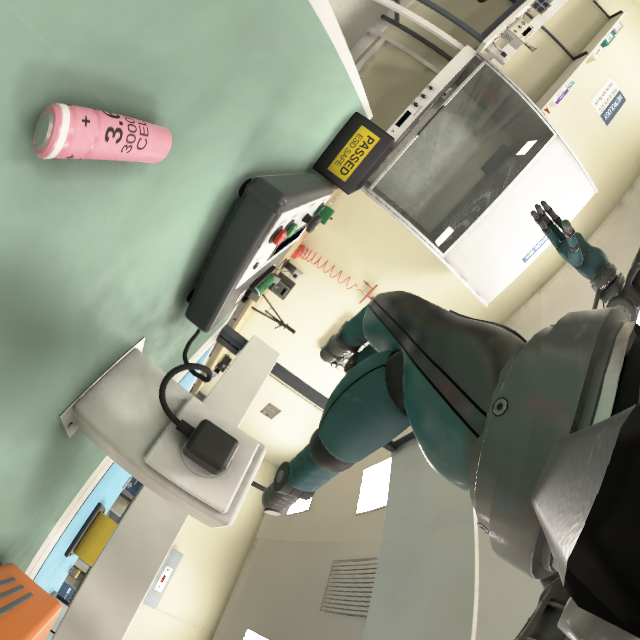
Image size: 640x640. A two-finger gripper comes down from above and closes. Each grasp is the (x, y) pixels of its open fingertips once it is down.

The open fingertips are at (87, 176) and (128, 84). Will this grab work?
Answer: Yes

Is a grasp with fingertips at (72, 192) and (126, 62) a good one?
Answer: Yes

